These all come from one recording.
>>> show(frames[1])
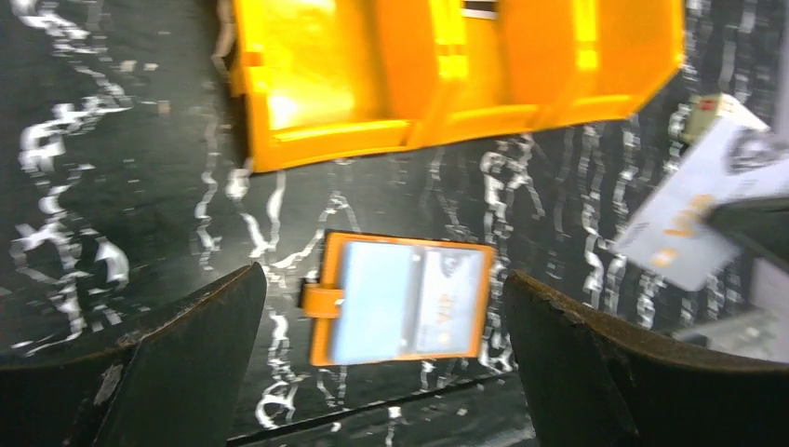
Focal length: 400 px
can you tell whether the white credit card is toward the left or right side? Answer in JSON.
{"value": "right"}
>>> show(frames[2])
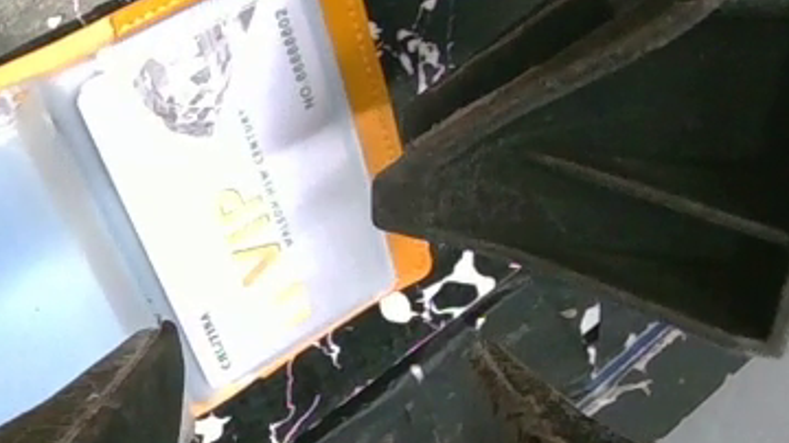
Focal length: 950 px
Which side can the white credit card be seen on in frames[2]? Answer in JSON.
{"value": "left"}
